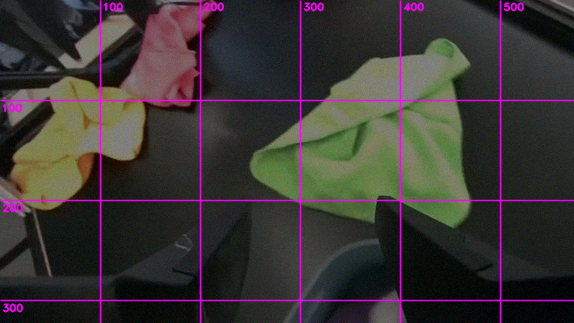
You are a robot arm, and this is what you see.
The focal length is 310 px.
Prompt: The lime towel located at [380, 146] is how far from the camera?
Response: ~336 mm

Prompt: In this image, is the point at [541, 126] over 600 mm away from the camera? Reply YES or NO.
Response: NO

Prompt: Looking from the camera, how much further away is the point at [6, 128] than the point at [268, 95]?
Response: ~134 mm

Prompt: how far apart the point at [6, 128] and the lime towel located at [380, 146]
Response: ~686 mm

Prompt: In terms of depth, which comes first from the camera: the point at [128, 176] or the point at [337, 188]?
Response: The point at [337, 188]

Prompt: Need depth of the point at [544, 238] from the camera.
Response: ~292 mm

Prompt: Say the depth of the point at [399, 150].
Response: ~337 mm

